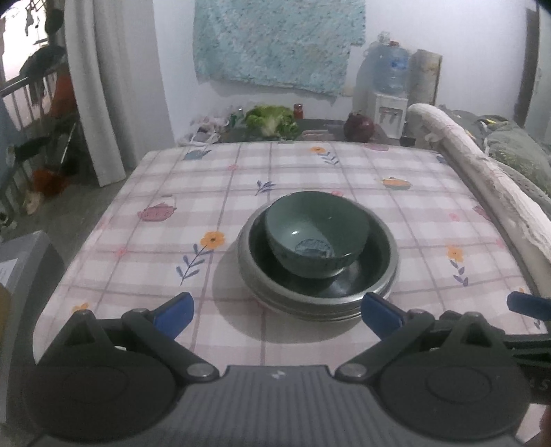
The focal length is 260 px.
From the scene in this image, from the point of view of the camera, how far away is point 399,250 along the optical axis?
0.341m

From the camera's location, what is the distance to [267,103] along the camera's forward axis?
2066 mm

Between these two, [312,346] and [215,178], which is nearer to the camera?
[312,346]

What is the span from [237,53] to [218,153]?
5.576 ft

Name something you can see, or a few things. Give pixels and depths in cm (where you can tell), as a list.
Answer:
- dark red onion (358, 126): 71.2 cm
- curtain (101, 85): 114.9 cm
- small jar (298, 110)
- checked tablecloth (170, 220): 40.5 cm
- green ceramic bowl (315, 234): 32.8 cm
- lettuce (271, 121): 74.3 cm

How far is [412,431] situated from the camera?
0.033 m

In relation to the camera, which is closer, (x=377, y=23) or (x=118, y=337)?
(x=118, y=337)

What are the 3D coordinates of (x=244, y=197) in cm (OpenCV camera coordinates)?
(-5.3, -4.5, 44.4)

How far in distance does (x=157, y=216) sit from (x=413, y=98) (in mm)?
2130

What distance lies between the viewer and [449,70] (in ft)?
5.076

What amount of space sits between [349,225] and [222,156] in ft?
1.235

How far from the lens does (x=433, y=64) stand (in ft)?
4.837

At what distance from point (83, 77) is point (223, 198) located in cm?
146.8

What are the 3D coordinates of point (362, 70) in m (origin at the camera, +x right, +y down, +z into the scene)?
(0.712, -1.270, 1.779)

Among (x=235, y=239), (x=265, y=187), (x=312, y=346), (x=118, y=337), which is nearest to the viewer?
(x=118, y=337)

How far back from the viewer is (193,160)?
56.8cm

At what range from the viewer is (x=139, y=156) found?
160.1 cm

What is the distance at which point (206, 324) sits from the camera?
265 mm
